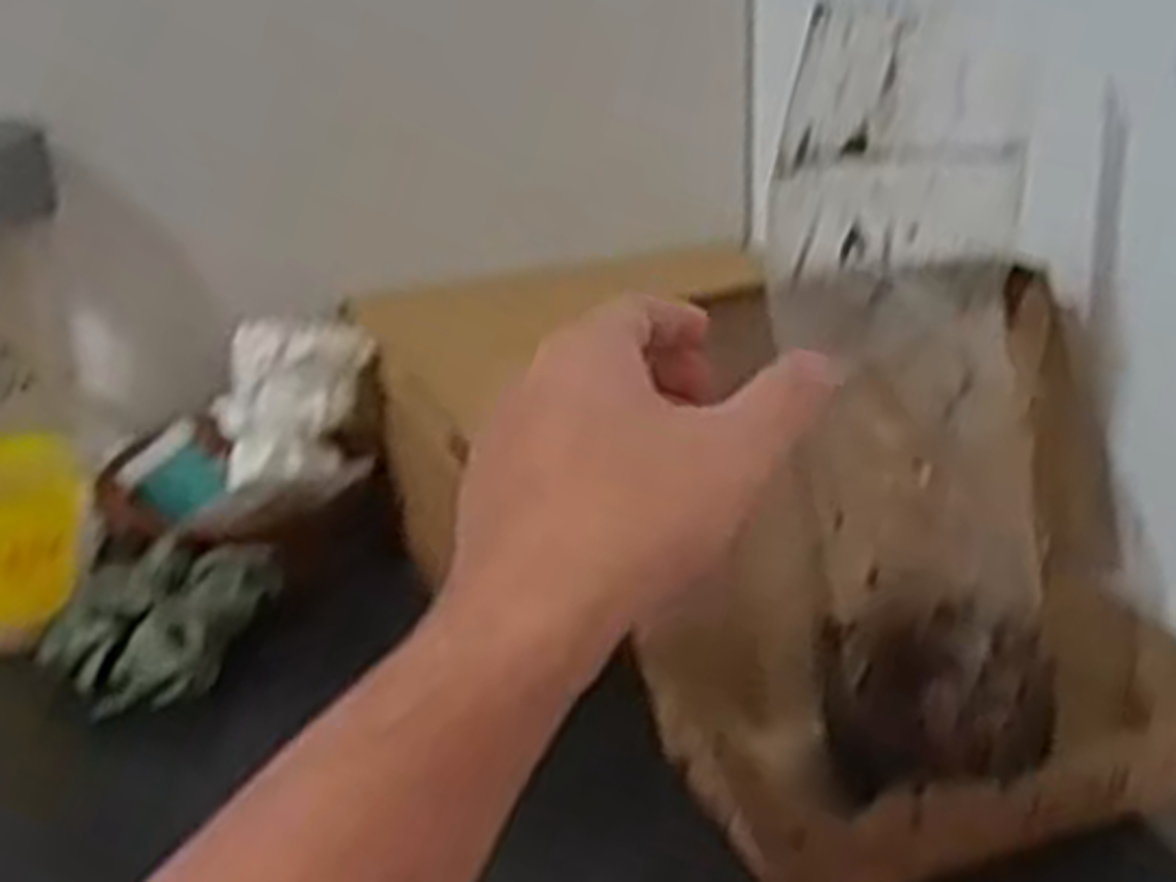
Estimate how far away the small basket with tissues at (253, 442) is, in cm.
82.7
